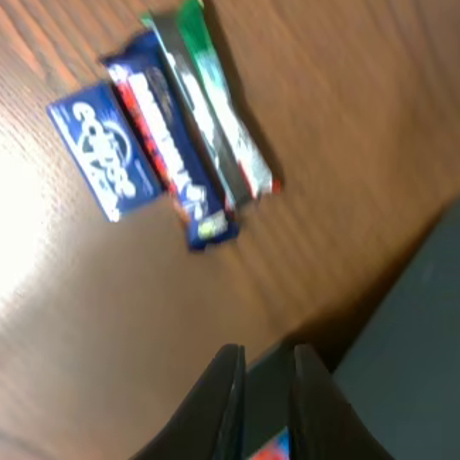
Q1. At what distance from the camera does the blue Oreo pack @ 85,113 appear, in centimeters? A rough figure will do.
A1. 27 centimeters or so.

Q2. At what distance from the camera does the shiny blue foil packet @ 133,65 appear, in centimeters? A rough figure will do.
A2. 28 centimeters or so.

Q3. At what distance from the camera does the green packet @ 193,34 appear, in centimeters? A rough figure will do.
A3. 28 centimeters or so.

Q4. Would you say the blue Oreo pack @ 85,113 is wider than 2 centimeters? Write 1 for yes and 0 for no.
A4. 1

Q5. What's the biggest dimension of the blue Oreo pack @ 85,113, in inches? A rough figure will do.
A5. I'd put the blue Oreo pack @ 85,113 at 3 inches.

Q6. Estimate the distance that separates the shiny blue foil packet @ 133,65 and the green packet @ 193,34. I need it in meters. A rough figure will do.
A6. approx 0.04 meters

